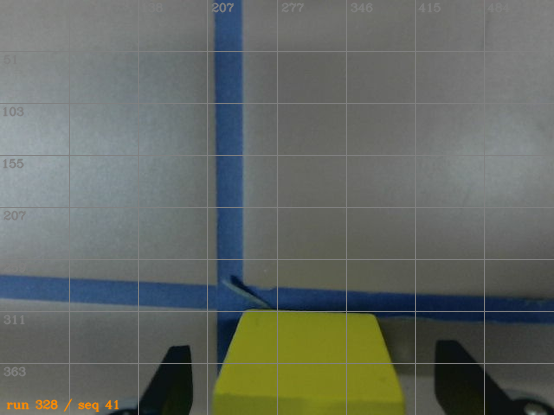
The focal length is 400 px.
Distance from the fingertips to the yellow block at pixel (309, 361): 3.2cm.
